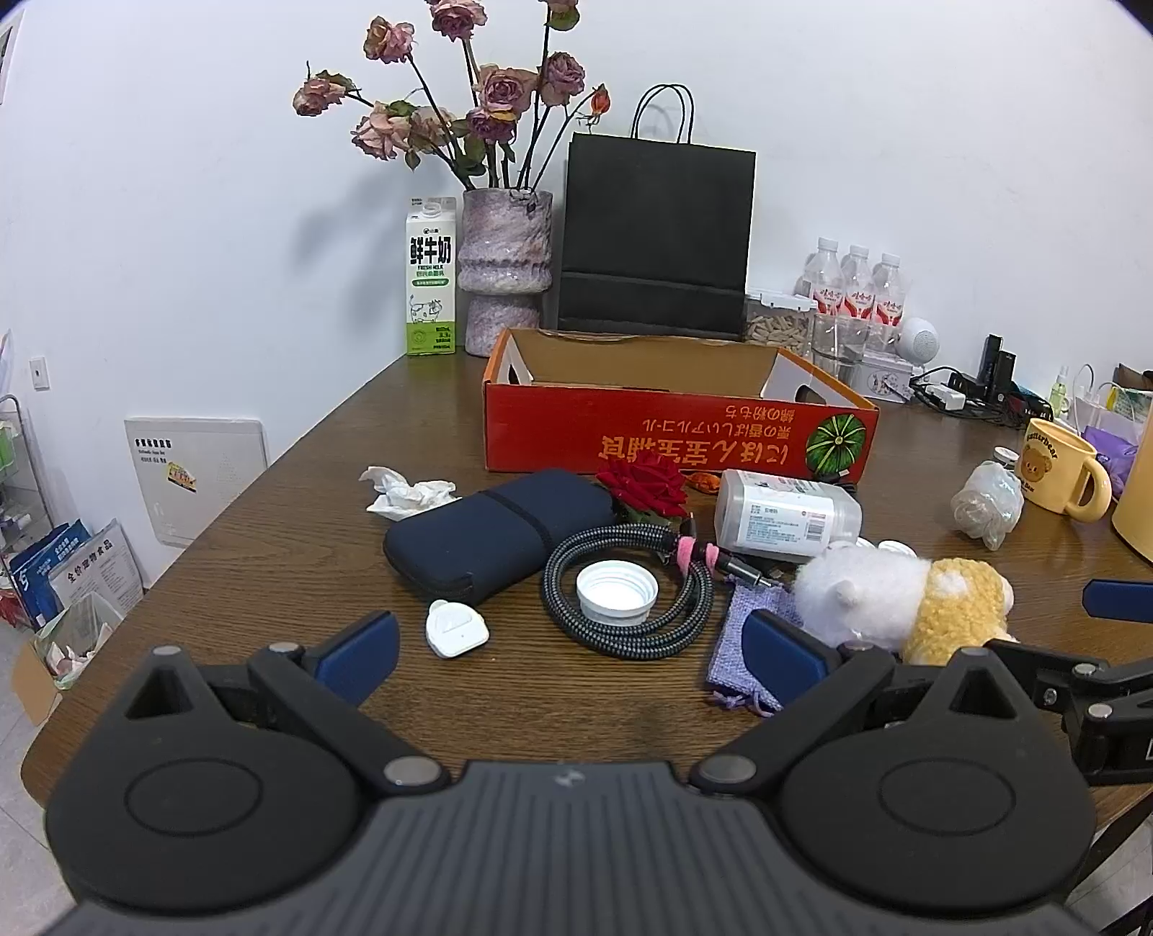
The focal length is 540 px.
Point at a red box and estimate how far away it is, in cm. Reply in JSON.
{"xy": [570, 401], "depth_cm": 38.9}
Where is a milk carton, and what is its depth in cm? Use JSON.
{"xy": [430, 284], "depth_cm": 71.3}
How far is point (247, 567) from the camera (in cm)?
28.5
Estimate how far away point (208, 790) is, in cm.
4.5
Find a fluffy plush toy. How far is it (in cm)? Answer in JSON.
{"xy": [922, 609], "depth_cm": 21.0}
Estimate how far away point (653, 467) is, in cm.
33.4
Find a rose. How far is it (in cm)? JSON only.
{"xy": [650, 485], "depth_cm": 32.7}
